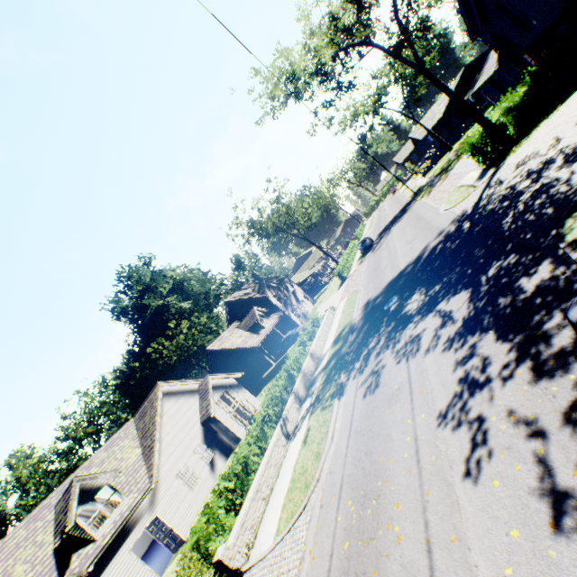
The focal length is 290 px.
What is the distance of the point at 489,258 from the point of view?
10.2 meters

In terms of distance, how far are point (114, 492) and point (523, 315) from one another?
21604 mm

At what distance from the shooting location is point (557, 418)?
4.67 m

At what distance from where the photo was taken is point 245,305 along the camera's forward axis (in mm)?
43812

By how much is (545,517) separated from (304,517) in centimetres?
654

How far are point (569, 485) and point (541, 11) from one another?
2838 cm

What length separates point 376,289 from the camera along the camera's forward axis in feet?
68.1

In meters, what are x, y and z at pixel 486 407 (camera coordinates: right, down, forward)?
(4.08, 2.44, 5.95)

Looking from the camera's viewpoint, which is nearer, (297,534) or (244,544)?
(297,534)

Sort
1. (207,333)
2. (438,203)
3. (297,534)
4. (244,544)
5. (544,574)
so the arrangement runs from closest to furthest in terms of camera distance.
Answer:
(544,574)
(297,534)
(244,544)
(438,203)
(207,333)

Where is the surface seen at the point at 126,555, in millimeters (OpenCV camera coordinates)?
(-8410, 13891, 14992)

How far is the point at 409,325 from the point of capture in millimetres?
11828

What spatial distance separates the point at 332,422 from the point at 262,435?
14.3 feet

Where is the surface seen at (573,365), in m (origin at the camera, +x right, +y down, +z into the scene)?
(5.01, 1.35, 5.07)

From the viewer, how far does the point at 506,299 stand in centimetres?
785

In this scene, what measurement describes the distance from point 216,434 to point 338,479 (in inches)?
669

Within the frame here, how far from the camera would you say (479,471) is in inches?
201

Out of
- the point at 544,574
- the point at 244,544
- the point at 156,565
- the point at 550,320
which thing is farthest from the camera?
the point at 156,565

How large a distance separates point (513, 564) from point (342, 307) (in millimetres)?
22432

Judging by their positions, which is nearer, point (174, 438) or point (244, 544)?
point (244, 544)

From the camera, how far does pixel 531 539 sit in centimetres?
387

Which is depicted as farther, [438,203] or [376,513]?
[438,203]

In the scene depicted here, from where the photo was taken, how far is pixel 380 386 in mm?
10242
